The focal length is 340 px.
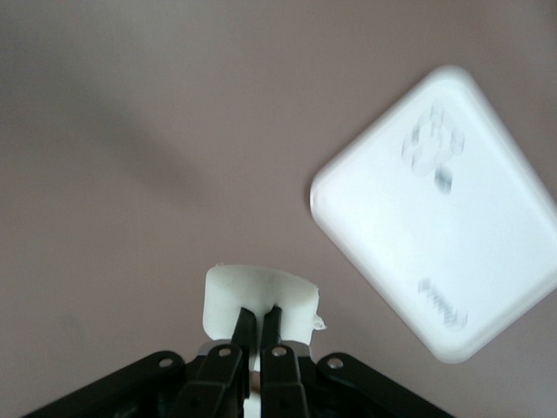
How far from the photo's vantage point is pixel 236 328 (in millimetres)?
140

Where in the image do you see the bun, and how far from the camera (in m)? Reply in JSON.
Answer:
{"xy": [258, 300], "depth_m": 0.165}

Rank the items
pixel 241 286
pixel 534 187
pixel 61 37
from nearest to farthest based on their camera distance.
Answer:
pixel 241 286
pixel 61 37
pixel 534 187

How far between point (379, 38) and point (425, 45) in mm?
49

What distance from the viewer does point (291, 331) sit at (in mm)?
171

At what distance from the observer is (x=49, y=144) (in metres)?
0.34

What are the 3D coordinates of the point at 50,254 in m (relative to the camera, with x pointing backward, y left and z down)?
(-0.360, 0.249, 0.045)

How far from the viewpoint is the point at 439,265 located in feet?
1.28

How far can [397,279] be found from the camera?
391mm

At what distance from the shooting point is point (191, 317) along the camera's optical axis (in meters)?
0.39

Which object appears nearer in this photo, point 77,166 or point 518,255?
point 77,166

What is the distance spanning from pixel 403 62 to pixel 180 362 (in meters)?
0.35

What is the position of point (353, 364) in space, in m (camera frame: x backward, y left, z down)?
(-0.110, -0.024, 0.050)

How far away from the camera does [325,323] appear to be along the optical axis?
40.4 centimetres

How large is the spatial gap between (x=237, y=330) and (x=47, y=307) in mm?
342

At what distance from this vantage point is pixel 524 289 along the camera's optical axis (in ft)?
1.33

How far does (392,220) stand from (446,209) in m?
0.06

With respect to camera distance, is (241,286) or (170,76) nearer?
(241,286)
